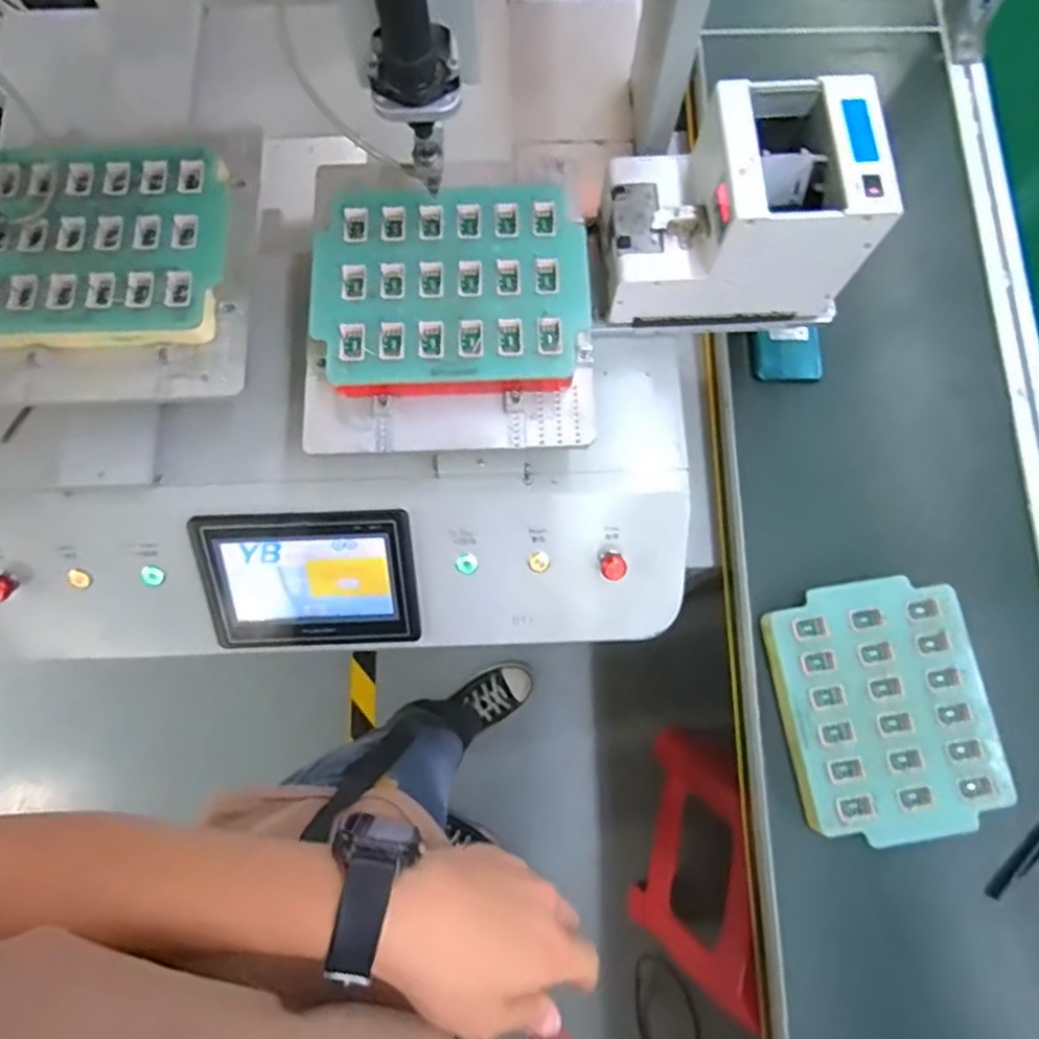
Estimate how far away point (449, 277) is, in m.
0.530
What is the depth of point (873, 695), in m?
0.587
